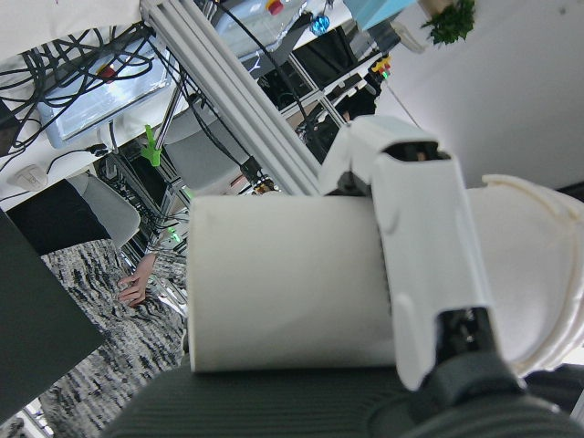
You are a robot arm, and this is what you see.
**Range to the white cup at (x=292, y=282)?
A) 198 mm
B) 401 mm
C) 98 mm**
C)

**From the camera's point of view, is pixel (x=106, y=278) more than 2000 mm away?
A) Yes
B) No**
B)

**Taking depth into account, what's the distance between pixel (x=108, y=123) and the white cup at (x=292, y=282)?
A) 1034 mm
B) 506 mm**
A)

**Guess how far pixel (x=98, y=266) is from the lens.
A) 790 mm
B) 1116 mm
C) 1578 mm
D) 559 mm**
B)

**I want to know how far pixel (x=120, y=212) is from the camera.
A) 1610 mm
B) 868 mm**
A)

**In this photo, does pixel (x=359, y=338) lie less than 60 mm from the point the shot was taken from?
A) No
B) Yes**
A)

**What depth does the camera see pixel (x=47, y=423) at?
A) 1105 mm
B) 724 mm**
A)

